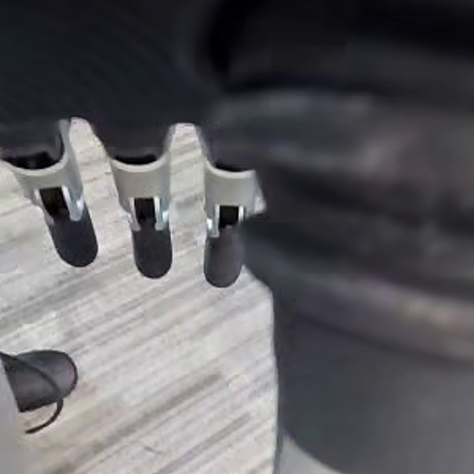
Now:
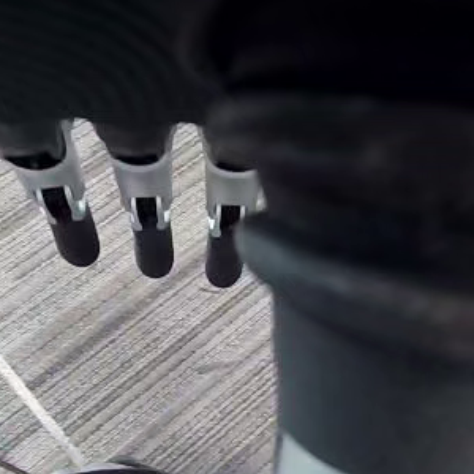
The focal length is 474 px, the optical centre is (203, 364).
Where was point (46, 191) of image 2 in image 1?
on the gripper
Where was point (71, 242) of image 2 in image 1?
on the gripper
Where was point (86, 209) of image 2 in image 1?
on the gripper
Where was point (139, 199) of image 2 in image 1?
on the gripper
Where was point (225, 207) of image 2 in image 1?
on the gripper
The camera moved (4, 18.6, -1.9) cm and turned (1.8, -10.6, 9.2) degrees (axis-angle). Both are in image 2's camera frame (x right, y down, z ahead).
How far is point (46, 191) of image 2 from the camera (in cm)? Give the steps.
Same point in image 1: it moves with the camera, so can't triangulate
Depth: about 14.6 cm
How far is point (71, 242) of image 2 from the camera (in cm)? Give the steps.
Same point in image 1: it moves with the camera, so can't triangulate
Depth: about 17.7 cm
